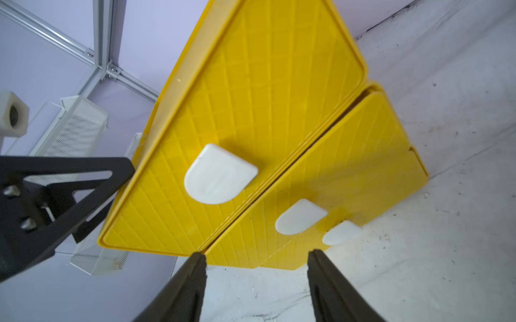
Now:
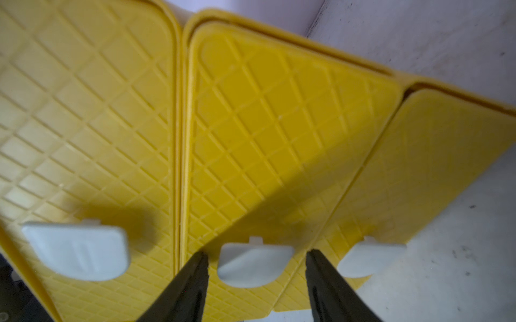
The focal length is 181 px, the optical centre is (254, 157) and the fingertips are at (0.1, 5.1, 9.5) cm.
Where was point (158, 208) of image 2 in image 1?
[271, 164]
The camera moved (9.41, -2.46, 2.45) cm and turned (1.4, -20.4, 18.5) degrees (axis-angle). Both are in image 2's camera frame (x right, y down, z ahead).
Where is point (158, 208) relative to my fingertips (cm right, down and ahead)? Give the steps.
In image 1: (271, 164)
Lens distortion: small
Without the rotation = (271, 164) rotated by (-1.4, 20.4, -18.5) degrees = (343, 152)
Parallax in x = 343 - 158 = 185 px
Pixels from centre = 343 - 254 = 89 px
Depth = (focal length * move right - pixels from centre * move ahead) / parallax = (181 * 9.41 - 89 * 2.45) / 185 = (1703.21 - 218.05) / 185 = 1485.16 / 185 = 8.0 cm
Right of the camera ~ -4.3 cm
Down from the camera ~ 2.1 cm
Offset = (right, down, depth) - fingertips = (-4.3, 2.1, 8.0) - (0.1, 5.1, 9.5) = (-4.4, -3.0, -1.5) cm
Between the fingers? no
